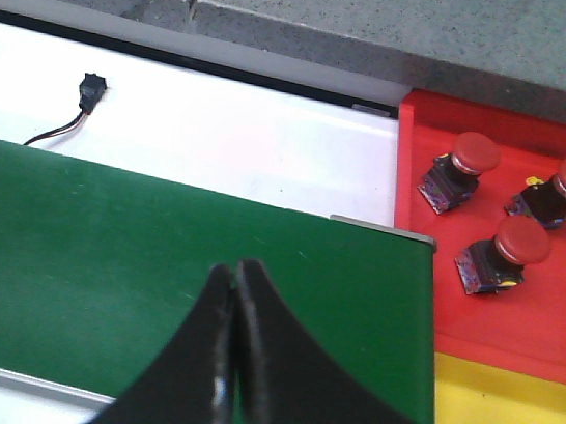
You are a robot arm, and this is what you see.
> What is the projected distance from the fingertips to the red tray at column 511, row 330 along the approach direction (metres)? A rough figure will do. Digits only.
0.23
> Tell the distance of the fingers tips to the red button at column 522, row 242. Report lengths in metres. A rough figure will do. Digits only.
0.32
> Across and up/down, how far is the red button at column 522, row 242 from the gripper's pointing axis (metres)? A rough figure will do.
0.21 right / 0.11 down
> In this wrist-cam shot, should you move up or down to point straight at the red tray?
down
